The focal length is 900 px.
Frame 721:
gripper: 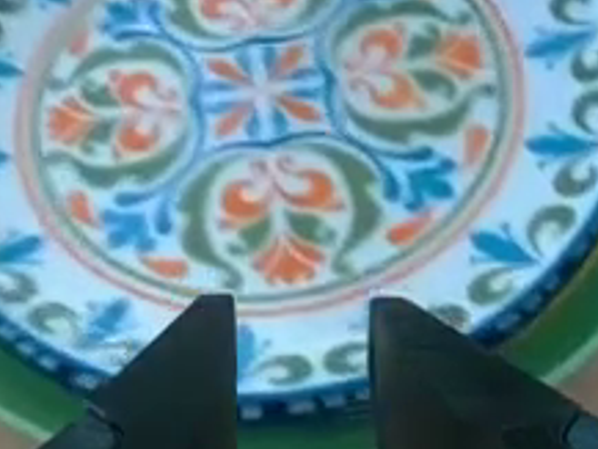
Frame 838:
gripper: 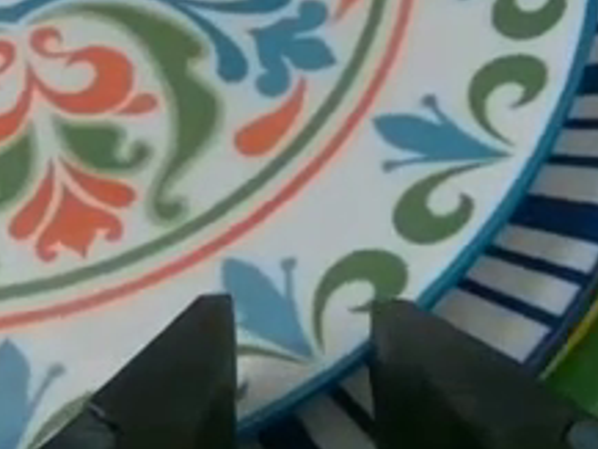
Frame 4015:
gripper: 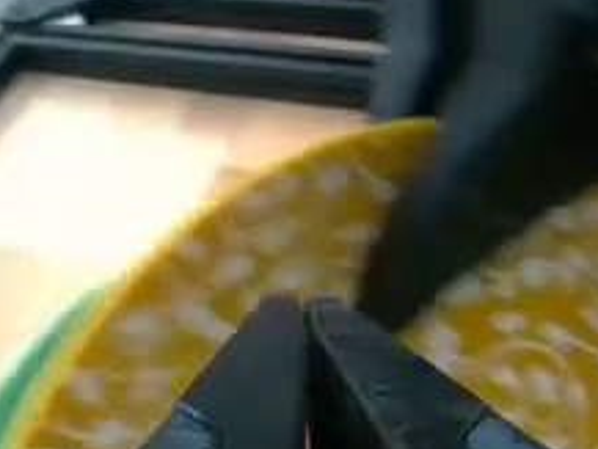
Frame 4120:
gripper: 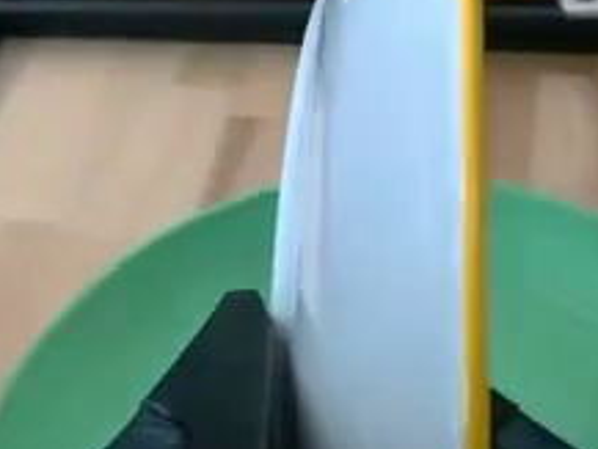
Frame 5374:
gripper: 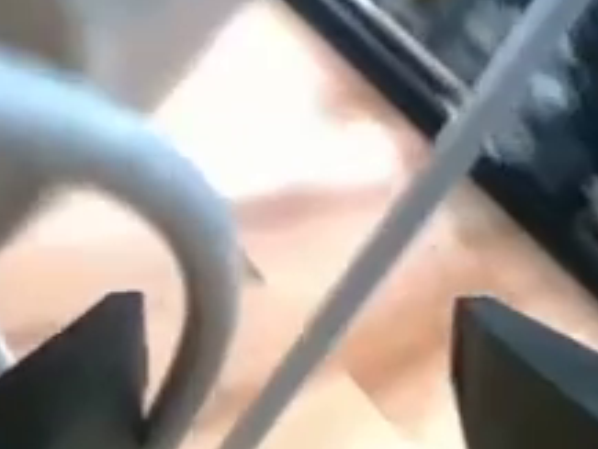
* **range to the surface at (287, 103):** 51 cm
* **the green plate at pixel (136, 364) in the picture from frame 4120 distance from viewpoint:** 31 cm
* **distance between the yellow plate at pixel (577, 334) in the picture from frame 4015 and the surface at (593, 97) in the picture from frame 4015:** 6 cm
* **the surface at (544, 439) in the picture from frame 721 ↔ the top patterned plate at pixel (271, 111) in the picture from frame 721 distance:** 20 cm
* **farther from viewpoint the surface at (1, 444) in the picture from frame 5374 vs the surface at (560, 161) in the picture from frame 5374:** the surface at (560, 161) in the picture from frame 5374
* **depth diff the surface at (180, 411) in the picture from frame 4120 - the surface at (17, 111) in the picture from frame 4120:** -35 cm
